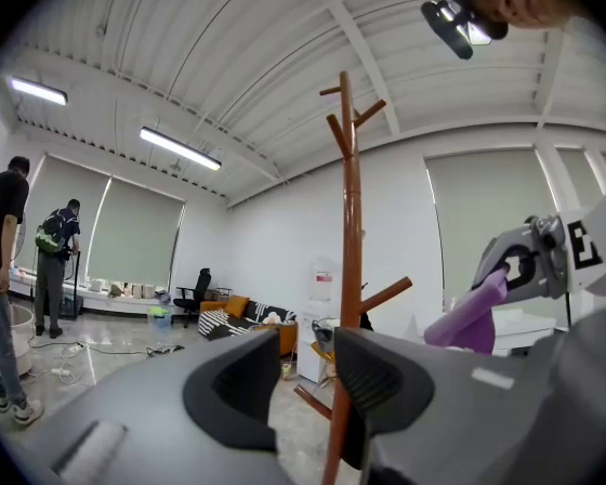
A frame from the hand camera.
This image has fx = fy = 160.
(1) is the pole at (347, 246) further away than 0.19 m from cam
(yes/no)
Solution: yes
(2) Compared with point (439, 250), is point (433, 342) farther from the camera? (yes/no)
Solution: no
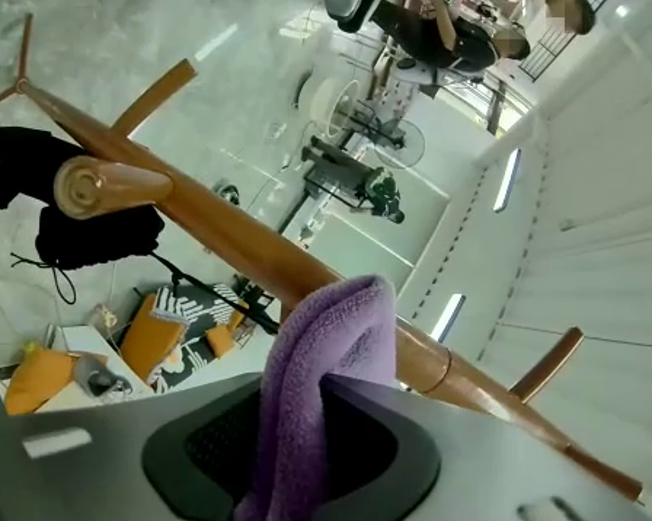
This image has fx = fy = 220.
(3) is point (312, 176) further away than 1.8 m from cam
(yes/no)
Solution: yes
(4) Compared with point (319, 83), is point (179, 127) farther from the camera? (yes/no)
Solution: no
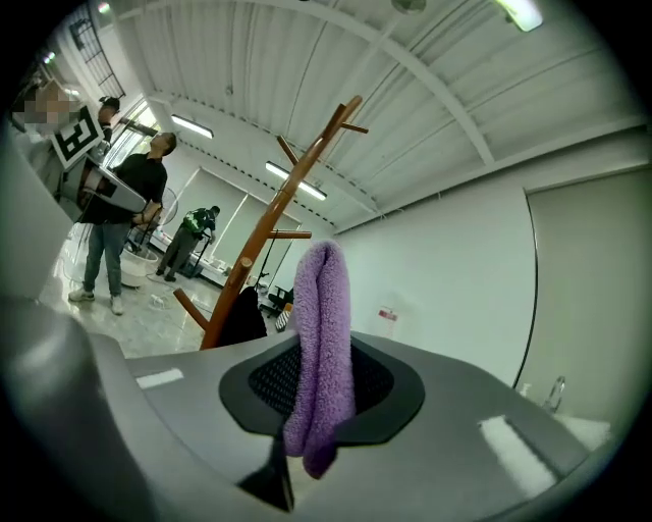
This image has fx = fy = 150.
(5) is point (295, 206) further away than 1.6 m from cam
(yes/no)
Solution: yes
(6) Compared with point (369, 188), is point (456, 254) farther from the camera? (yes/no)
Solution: no
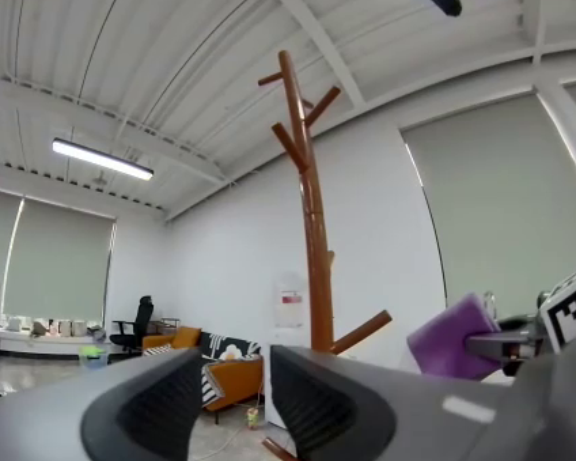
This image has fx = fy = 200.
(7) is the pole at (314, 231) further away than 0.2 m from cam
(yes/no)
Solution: yes
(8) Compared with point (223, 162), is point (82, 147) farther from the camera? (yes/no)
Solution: no
